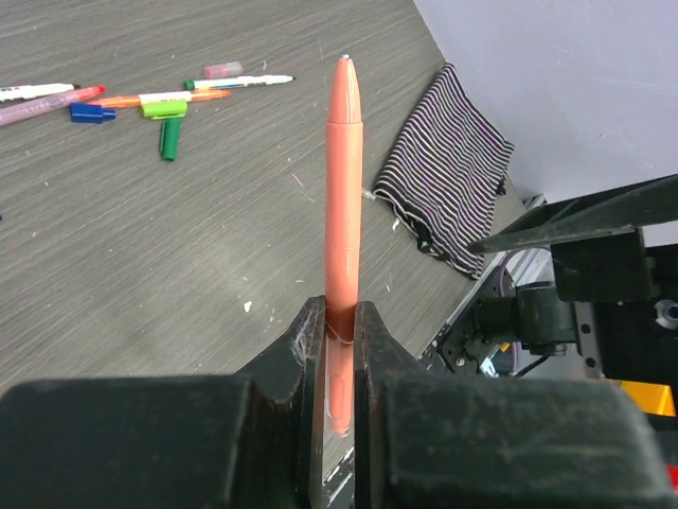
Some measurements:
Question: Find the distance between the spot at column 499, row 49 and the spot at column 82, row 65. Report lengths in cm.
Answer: 58.9 cm

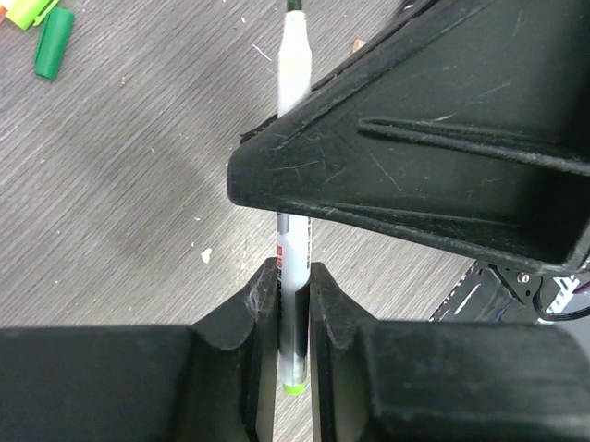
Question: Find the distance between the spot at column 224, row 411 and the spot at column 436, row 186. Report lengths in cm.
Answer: 6.6 cm

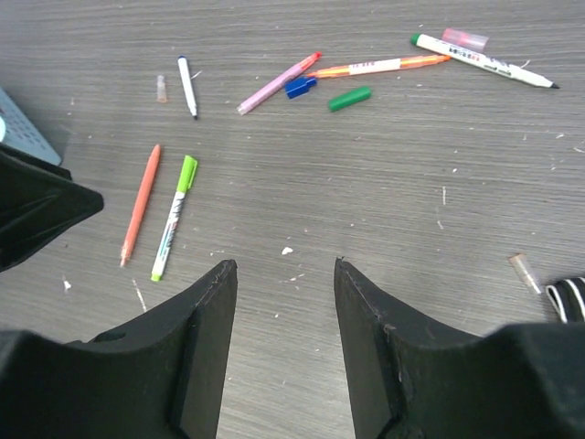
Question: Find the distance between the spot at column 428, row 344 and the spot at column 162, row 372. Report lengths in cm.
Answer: 4.8 cm

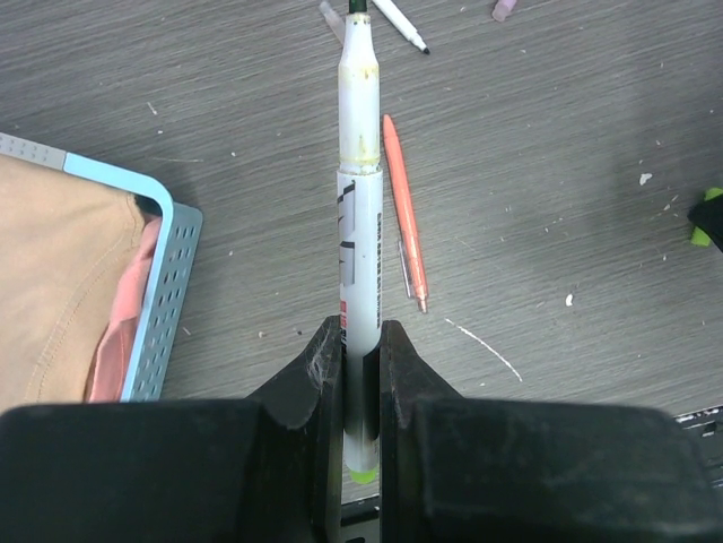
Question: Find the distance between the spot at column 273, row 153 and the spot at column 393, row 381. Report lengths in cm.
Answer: 26.9 cm

